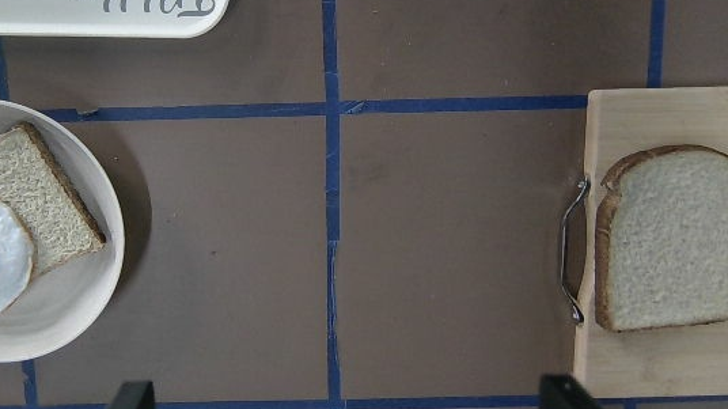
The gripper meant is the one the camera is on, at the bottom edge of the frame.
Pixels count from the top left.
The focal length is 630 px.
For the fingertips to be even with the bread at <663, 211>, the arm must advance 295 mm.
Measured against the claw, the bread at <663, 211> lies right.
